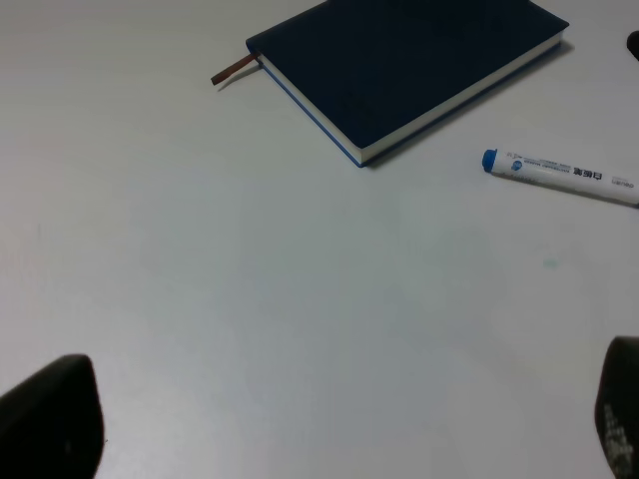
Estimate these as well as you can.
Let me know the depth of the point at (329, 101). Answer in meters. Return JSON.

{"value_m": 0.457}

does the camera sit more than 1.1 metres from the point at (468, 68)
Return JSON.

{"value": false}

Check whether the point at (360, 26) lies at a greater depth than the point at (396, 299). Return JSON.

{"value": true}

